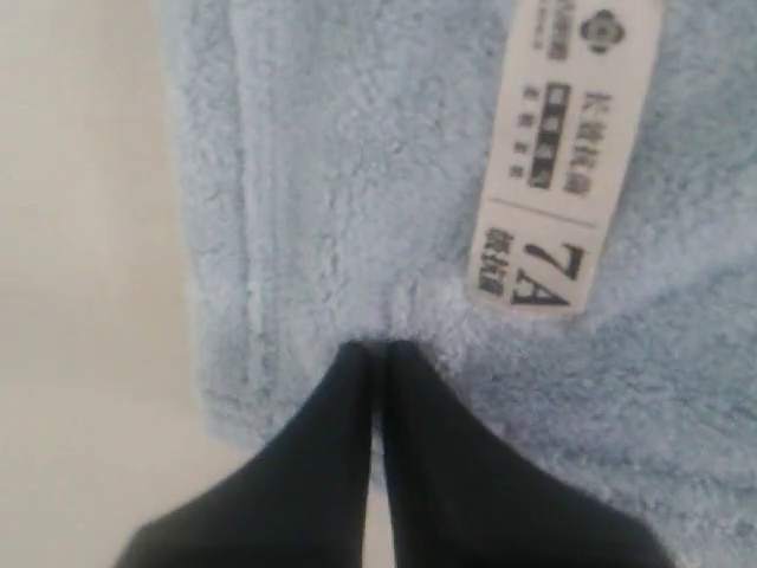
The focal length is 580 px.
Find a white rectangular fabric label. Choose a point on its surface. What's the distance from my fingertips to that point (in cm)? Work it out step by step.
Where the fingertips would meet: at (384, 412), depth: about 12.0 cm
White rectangular fabric label: at (567, 155), depth: about 8.8 cm
Forward = object depth - fingertip depth = 8.8 - 12.0 = -3.2 cm
Right of the fingertips: about 2.7 cm
Down from the fingertips: about -4.7 cm
Total distance = sqrt(forward^2 + right^2 + down^2) = sqrt((-3.2)^2 + 2.7^2 + (-4.7)^2) = 6.3 cm
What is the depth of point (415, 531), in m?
0.07
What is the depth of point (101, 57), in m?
0.12
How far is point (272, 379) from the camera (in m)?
0.14
